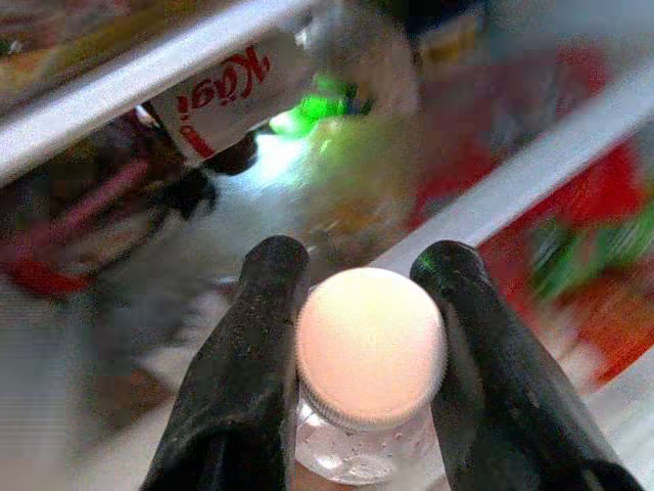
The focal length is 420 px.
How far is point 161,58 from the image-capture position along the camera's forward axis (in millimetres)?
132

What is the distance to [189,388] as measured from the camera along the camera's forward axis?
6.1 cm

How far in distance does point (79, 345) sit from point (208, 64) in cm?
24.6

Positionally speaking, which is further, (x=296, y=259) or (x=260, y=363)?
(x=296, y=259)

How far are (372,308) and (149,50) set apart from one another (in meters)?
0.11

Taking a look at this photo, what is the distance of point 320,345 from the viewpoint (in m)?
0.07

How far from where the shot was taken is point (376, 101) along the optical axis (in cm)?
39.7

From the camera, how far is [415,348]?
2.93 inches

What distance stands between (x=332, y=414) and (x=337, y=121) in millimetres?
365

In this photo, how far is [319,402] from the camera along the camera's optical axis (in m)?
0.07

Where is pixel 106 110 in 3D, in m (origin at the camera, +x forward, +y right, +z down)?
(0.132, -0.072, -0.042)

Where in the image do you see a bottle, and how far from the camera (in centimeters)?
(369, 352), 7.4 centimeters

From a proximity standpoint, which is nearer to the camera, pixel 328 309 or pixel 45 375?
pixel 328 309

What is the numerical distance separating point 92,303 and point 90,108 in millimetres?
250

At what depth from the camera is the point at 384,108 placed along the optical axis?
0.40 m

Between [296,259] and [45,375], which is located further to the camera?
[45,375]

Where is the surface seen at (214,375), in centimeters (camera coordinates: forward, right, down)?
(6.0, -1.7, 1.9)

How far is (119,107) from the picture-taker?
0.13 metres
